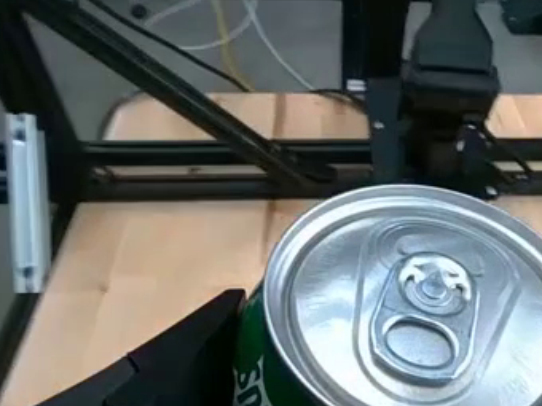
Query: Given 10 centimetres, is the green Sprite can at (416, 354) nearer the camera than that? Yes or no?
Result: Yes
Query: Tell me: point (485, 35) or point (412, 249), which is nearer the camera?
Result: Point (412, 249)
Query: distance camera point (499, 177)
Result: 51.2 centimetres
Query: How far is point (158, 110) from me, looking through this camera?
Result: 65.5 centimetres
Query: Is point (249, 117) at a shallower depth than point (238, 306)? Yes or no?
Result: No
Query: Depth to point (134, 199), please.
Result: 55.6 centimetres
